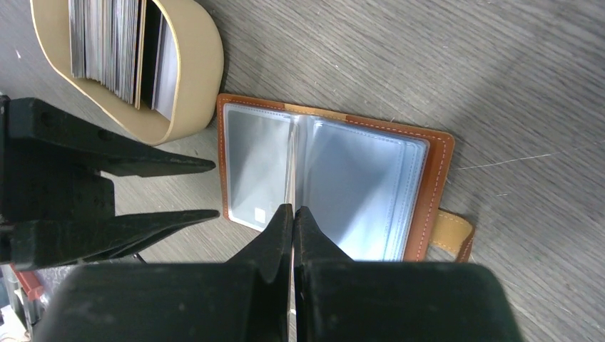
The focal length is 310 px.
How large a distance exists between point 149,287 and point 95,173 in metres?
0.22

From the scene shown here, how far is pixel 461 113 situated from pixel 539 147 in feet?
0.11

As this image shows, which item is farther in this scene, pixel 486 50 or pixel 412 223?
pixel 412 223

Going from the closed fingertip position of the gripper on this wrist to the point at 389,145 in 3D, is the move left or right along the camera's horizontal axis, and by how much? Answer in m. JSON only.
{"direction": "right", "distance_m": 0.051}

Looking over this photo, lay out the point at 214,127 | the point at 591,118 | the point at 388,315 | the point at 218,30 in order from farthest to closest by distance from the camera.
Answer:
1. the point at 214,127
2. the point at 218,30
3. the point at 591,118
4. the point at 388,315

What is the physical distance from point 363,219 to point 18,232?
0.558ft

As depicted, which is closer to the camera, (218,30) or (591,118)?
(591,118)

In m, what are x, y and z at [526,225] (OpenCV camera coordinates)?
(0.108, 0.024, 0.145)

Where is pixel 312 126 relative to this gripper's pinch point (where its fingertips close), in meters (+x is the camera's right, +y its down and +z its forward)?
(0.011, -0.047, 0.034)

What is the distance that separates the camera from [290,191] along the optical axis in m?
0.20

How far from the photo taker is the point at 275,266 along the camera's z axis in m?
0.08

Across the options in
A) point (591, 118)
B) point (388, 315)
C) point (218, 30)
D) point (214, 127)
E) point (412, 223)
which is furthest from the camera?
point (214, 127)

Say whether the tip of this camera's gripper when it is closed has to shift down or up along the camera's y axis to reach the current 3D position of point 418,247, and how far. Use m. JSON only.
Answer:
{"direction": "down", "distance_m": 0.023}

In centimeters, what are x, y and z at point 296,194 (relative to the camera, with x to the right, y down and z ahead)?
(-0.2, 1.3, 20.3)

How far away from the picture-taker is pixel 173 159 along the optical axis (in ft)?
0.70

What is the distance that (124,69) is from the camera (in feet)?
0.78

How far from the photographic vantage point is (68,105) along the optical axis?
373 mm

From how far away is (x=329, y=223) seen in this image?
19.4 centimetres

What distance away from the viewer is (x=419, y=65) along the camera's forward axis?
15.0 centimetres

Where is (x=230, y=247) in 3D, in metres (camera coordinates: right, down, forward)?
(-0.062, 0.066, 0.279)

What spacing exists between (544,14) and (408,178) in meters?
0.09

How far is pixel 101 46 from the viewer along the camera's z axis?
24.0 cm

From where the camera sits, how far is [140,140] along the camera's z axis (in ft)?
0.75

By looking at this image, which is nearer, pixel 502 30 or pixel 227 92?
pixel 502 30

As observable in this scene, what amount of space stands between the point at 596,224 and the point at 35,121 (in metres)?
0.26

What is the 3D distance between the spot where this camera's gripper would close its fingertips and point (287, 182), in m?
0.06

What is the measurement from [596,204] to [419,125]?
3.12 inches
